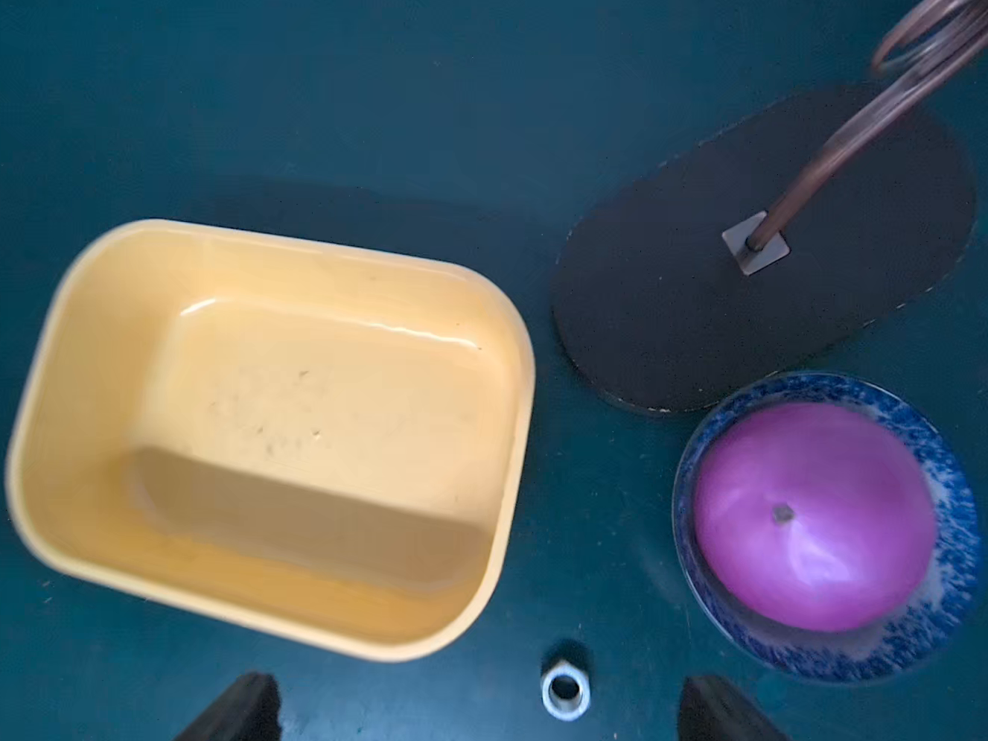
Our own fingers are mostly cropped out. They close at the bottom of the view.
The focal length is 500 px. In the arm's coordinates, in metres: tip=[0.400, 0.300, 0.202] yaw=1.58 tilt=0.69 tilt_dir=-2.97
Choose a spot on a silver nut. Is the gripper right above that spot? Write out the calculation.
Silver nut: at (565, 680)
Where the gripper would land: (513, 598)
Offset right in the image ≈ 0.027 m
Offset up in the image ≈ -0.036 m
Image right, in the arm's axes = (cos(yaw), sin(yaw)) = (cos(1.58), sin(1.58)) = (-0.009, 1.000)
Image up, in the arm's axes = (-sin(yaw), cos(yaw)) = (-1.000, -0.009)
Move = offset right × image right + offset up × image up = 0.027 × (-0.009, 1.000) + (-0.036) × (-1.000, -0.009) = (0.036, 0.027) m
New position = tip + move = (0.400, 0.300) + (0.036, 0.027) = (0.436, 0.327) m
Length of the move = √(0.036² + 0.027²) = 0.045 m
Lined up (within 0.02 m)? 0.045 ≥ 0.02, so no
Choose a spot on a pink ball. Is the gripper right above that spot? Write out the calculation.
Pink ball: at (813, 509)
Where the gripper would land: (513, 598)
Offset right in the image ≈ 0.113 m
Offset up in the image ≈ 0.040 m
Image right, in the arm's axes = (cos(yaw), sin(yaw)) = (cos(1.58), sin(1.58)) = (-0.009, 1.000)
Image up, in the arm's axes = (-sin(yaw), cos(yaw)) = (-1.000, -0.009)
Move = offset right × image right + offset up × image up = 0.113 × (-0.009, 1.000) + 0.040 × (-1.000, -0.009) = (-0.041, 0.113) m
New position = tip + move = (0.400, 0.300) + (-0.041, 0.113) = (0.359, 0.413) m
Length of the move = √((-0.041)² + 0.113²) = 0.120 m
Lined up (within 0.02 m)? 0.120 ≥ 0.02, so no
